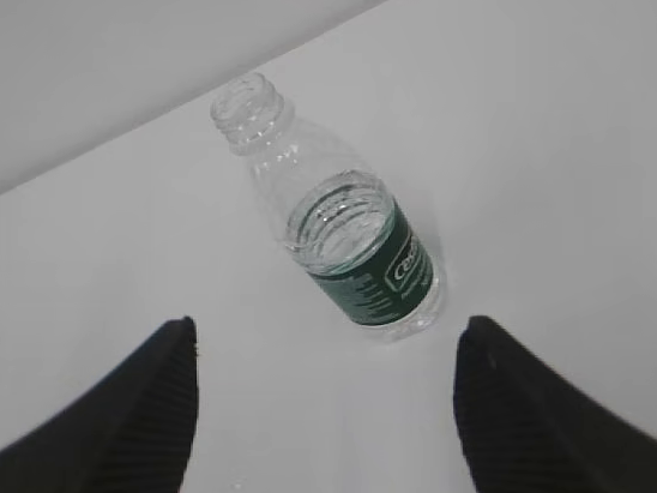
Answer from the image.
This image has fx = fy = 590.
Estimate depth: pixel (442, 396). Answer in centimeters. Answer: 31.5 cm.
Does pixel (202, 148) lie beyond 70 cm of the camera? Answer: Nope.
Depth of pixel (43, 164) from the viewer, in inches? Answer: 28.7 in.
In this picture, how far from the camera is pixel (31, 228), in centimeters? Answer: 63.9 cm.
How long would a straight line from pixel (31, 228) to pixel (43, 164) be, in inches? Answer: 4.9 in.
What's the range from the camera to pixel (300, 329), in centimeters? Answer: 38.4 cm.
